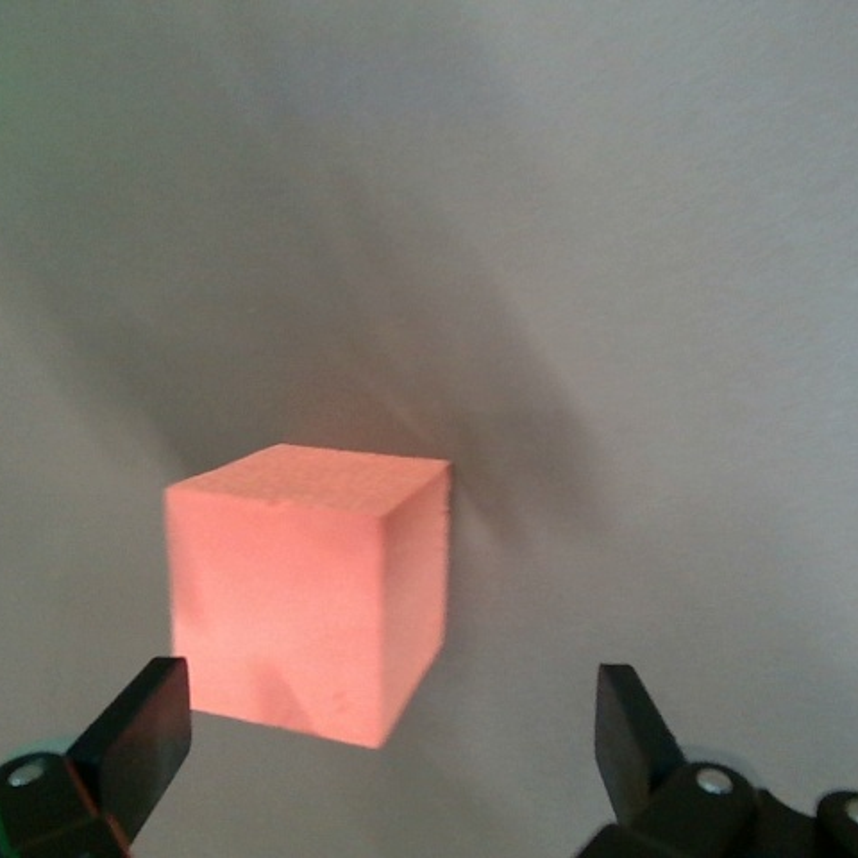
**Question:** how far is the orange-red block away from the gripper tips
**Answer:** 1.6 inches

